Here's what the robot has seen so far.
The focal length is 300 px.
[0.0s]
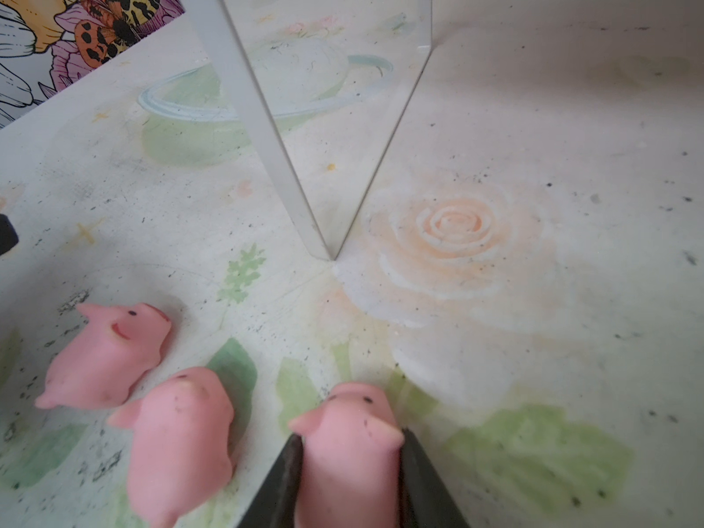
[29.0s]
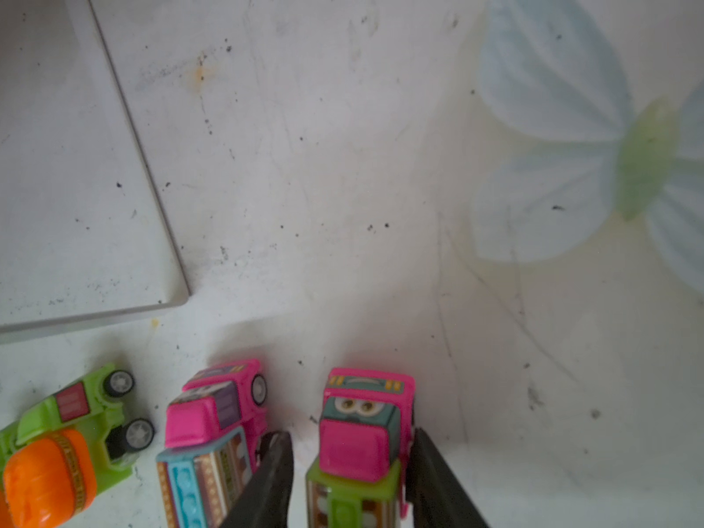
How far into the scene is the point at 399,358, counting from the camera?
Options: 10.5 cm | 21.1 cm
10.5 cm
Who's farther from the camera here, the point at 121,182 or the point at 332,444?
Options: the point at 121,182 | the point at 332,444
the point at 121,182
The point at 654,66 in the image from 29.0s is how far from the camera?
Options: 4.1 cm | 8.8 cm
8.8 cm
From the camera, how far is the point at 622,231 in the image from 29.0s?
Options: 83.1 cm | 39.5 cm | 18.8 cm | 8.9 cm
8.9 cm
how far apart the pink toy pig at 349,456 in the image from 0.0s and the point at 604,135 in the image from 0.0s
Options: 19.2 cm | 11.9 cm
19.2 cm
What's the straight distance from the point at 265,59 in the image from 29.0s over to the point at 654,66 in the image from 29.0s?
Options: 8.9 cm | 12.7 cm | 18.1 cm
12.7 cm
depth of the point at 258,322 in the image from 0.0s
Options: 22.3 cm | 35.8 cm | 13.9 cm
13.9 cm
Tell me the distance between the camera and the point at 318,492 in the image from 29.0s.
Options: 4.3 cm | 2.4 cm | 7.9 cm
7.9 cm
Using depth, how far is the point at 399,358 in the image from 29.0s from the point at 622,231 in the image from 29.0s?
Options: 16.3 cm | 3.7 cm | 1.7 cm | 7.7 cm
7.7 cm
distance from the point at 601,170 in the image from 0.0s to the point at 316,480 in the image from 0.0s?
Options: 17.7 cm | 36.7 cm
17.7 cm
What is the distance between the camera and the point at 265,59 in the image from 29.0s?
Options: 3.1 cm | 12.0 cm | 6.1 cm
12.0 cm
